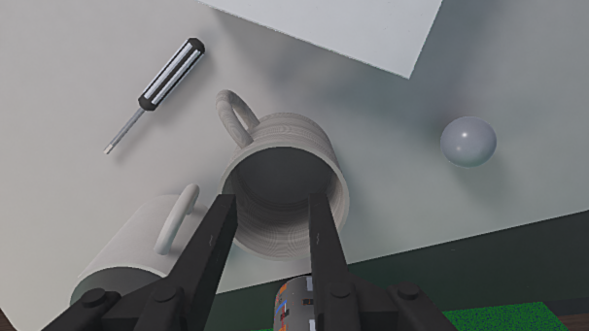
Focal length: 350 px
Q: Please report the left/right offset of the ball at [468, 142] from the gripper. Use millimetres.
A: It comes to 142 millimetres right.
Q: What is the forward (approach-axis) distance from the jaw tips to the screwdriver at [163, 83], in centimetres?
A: Something like 15.1 centimetres.
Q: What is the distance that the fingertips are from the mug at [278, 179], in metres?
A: Estimated at 0.173 metres.
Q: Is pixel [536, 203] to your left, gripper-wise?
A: no
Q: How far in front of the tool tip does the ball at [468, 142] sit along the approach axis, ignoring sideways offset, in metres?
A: 0.131 metres forward.
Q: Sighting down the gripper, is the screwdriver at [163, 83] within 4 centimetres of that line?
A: no
